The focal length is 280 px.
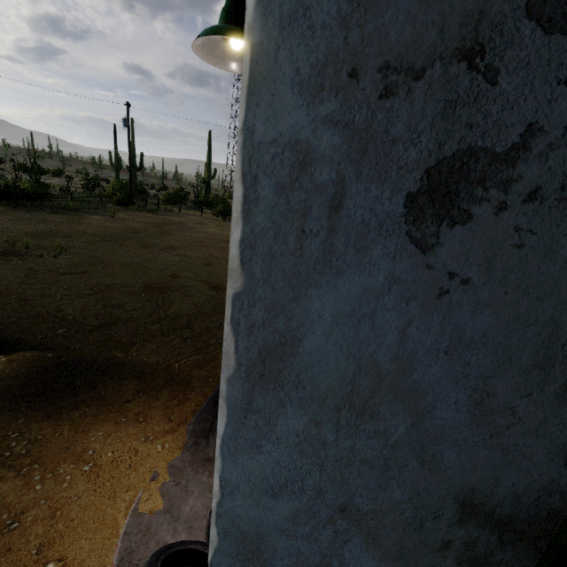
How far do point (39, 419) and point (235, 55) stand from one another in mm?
4760

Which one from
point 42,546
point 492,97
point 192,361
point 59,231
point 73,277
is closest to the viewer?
point 492,97

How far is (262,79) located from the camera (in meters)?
0.63

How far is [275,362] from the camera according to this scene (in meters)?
0.82

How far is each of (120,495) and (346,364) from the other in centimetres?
355

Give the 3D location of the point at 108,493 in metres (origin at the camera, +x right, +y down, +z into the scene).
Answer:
(-1.84, 2.21, 2.98)

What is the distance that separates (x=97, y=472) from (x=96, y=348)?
9.02ft

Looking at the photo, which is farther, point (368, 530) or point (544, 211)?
point (368, 530)

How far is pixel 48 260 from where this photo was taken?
9555 millimetres

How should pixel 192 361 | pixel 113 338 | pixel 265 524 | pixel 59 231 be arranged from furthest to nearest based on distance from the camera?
pixel 59 231
pixel 113 338
pixel 192 361
pixel 265 524

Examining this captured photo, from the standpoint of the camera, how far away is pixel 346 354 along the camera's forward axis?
2.48 feet

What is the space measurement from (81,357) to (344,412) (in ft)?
18.8

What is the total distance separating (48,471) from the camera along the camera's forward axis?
3.11m

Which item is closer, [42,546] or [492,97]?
[492,97]

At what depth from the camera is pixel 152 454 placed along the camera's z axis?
3.47 meters

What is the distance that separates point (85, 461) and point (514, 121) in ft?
14.8

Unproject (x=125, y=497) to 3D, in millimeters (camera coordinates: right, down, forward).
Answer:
(-1661, 2248, 2979)

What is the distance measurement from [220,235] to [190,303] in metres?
11.1

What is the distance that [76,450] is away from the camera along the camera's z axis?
3377 millimetres

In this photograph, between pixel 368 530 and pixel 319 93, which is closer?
pixel 319 93

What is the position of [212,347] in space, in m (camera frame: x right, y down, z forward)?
(-1.48, 1.34, 5.89)

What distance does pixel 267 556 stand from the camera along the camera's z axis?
3.49 ft

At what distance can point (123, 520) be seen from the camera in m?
2.78
